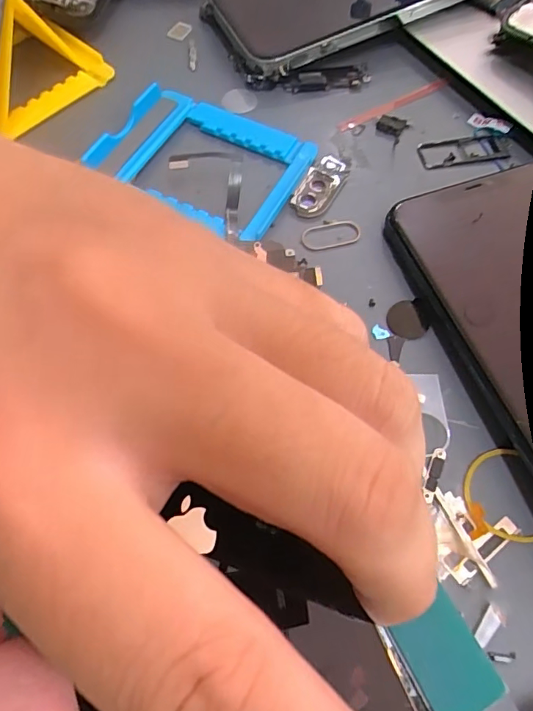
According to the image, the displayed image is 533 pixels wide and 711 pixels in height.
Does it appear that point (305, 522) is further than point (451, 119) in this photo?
No

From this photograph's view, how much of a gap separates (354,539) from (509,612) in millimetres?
102

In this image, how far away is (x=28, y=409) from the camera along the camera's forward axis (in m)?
0.07

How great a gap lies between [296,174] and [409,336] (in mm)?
87

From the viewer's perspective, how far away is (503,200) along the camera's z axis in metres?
0.20

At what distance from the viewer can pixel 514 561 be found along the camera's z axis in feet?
0.49

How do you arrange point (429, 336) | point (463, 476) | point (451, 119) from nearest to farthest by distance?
point (463, 476)
point (429, 336)
point (451, 119)

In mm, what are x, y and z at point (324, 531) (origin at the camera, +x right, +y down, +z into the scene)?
(9, 27, 73)

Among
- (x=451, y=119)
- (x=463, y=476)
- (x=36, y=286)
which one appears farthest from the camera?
(x=451, y=119)

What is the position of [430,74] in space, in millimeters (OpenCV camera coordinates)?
(81, -139, 247)

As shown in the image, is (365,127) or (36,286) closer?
(36,286)

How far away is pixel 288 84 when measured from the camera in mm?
240

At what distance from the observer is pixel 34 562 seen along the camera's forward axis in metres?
0.06

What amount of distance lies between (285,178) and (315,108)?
0.05 metres

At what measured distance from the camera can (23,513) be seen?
0.06m

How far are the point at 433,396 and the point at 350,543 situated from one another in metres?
0.11

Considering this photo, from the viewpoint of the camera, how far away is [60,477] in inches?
2.58

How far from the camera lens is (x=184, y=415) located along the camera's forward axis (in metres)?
0.07

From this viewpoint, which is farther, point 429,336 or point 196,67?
point 196,67

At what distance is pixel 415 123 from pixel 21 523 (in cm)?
23.7

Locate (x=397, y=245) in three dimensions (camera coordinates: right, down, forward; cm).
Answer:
(5.2, -4.4, 19.7)

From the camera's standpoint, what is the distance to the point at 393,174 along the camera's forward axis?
0.22 metres

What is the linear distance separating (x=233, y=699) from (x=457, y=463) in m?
0.12
